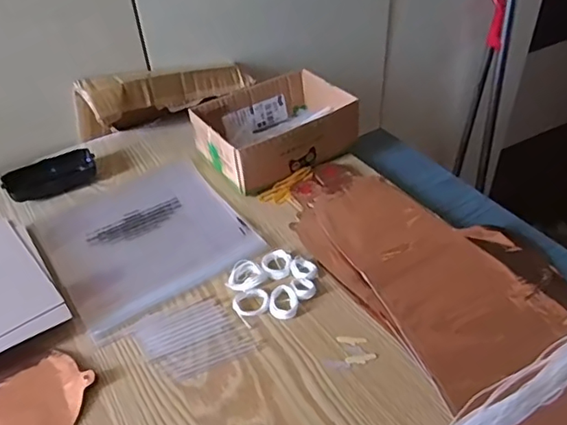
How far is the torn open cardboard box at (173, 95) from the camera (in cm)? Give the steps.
Endpoints: (77, 132), (255, 80)
Actual span ≈ 26.3 cm
Span in the image = √((255 - 77)² + (132 - 80)²) = 185 px
Focal length ≈ 530 px
Distance = focal length · actual span / span in the image = 530 · 26.3 / 185 = 75.3 cm
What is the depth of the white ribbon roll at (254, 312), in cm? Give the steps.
Endpoints: (264, 290), (239, 317)
Actual span ≈ 3.6 cm
Span in the image = √((264 - 239)² + (317 - 290)²) = 37 px
Distance = focal length · actual span / span in the image = 530 · 3.6 / 37 = 51.6 cm
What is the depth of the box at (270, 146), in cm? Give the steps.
Endpoints: (205, 157), (358, 99)
Actual span ≈ 21.0 cm
Span in the image = √((358 - 205)² + (157 - 99)²) = 164 px
Distance = focal length · actual span / span in the image = 530 · 21.0 / 164 = 67.9 cm
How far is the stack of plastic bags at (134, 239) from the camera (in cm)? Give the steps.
Endpoints: (61, 289), (226, 201)
Actual span ≈ 21.0 cm
Span in the image = √((226 - 61)² + (289 - 201)²) = 187 px
Distance = focal length · actual span / span in the image = 530 · 21.0 / 187 = 59.5 cm
